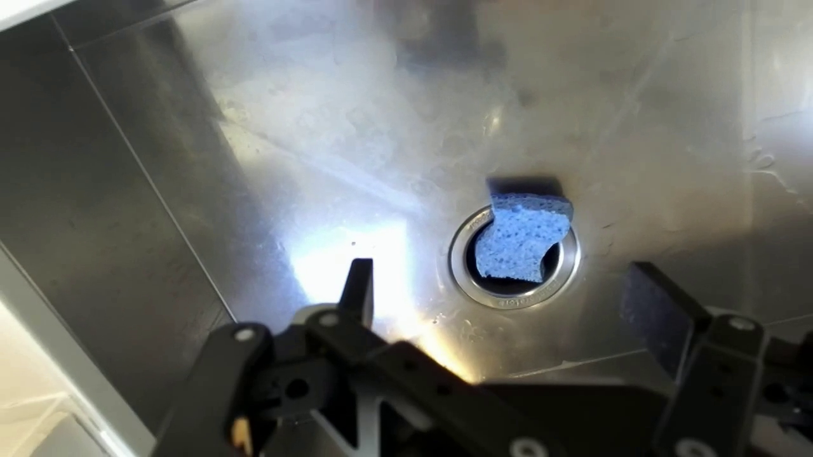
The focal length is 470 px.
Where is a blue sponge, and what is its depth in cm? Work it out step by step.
Position in the image: (529, 227)
Endpoints: (481, 232), (559, 241)
Apparent size = √((559 - 481)² + (241 - 232)²) = 79 px
Physical size ≈ 6.8 cm
Depth = focal length · physical size / apparent size = 470 · 6.8 / 79 = 40.5 cm
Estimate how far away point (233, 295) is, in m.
0.457
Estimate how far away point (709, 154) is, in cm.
37.9
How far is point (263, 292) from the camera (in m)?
0.456
